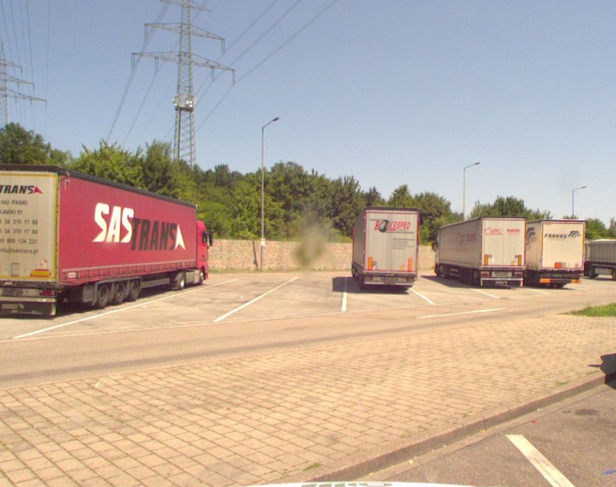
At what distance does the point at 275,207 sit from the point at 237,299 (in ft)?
104

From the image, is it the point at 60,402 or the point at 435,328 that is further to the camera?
the point at 435,328

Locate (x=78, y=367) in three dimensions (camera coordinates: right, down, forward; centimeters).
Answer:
(-332, 178, 846)

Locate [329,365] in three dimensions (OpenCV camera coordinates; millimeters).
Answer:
(313, 1662, 7827)

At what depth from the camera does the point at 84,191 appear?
17.0 metres

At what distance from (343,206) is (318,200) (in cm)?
325

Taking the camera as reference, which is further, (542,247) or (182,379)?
(542,247)

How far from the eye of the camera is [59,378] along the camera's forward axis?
25.1ft

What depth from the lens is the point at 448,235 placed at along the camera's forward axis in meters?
41.3

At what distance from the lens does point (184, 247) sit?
26693 mm

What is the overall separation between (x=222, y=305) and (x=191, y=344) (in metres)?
9.36

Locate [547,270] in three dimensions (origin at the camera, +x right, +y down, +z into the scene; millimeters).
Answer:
(13750, 1503, 32081)

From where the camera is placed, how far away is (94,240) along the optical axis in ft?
57.8

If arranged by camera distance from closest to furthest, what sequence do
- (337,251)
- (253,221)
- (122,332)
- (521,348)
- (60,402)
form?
(60,402)
(521,348)
(122,332)
(253,221)
(337,251)

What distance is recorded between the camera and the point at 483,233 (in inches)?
1237

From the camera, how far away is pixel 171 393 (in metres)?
6.27

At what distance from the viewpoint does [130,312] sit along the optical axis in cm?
1772

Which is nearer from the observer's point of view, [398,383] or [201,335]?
[398,383]

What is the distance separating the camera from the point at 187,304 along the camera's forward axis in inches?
801

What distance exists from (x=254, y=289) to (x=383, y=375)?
20.7 meters

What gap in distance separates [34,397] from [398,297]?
65.1ft

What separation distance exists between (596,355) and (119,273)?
50.4ft

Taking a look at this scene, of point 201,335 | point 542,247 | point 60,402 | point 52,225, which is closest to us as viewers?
point 60,402
